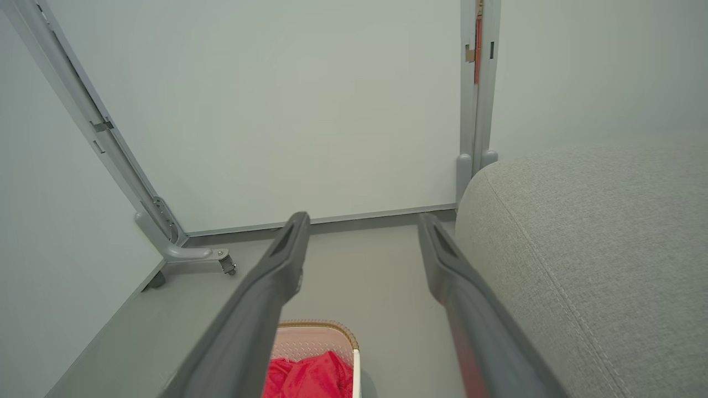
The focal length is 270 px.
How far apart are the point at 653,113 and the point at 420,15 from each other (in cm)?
63.2

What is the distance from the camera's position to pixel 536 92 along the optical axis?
2.104 feet

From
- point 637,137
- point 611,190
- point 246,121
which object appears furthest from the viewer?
point 246,121

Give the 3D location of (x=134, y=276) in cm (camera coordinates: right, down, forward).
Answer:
(-61.1, 21.7, 73.8)

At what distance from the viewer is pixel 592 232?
0.914 feet

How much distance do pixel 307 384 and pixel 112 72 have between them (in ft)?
2.887

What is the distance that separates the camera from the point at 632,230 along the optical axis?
26.2 cm

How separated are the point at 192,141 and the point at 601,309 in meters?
0.910

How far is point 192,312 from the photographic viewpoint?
29.69 inches

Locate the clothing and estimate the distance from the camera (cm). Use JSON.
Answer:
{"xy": [310, 378], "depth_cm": 44.1}

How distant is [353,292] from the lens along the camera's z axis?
2.306 ft

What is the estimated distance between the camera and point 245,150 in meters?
0.779

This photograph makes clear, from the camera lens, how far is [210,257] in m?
0.830

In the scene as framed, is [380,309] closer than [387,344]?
No

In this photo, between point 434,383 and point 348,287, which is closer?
point 434,383

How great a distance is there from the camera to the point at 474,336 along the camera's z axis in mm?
64

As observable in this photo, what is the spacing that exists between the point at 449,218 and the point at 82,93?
43.55 inches

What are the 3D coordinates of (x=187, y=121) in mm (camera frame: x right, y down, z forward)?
(-461, -214, 743)
